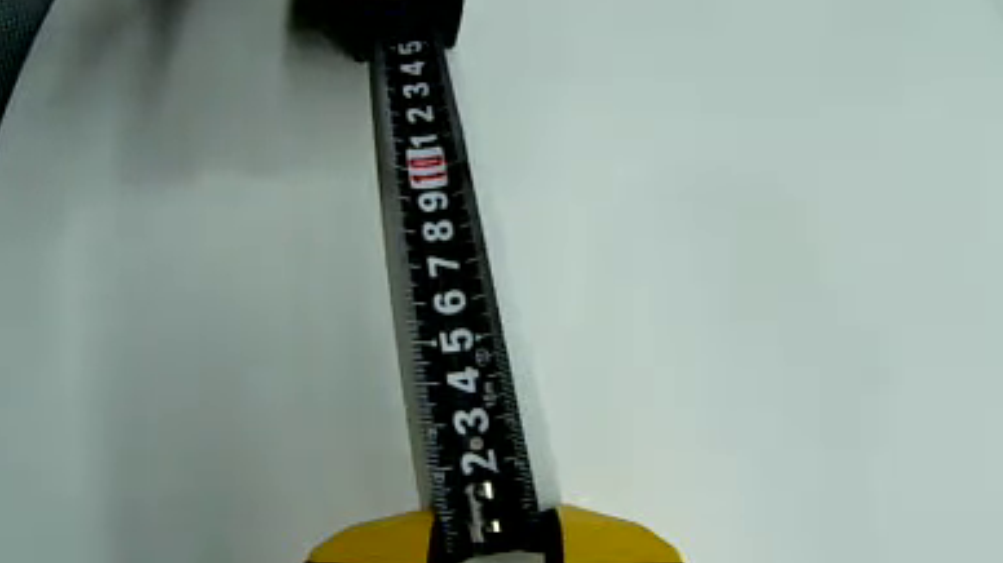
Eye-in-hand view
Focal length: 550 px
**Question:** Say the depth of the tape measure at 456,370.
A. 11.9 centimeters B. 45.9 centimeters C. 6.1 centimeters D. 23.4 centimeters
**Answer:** A. 11.9 centimeters

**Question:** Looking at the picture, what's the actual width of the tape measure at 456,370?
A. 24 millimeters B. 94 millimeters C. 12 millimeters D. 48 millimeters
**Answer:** A. 24 millimeters

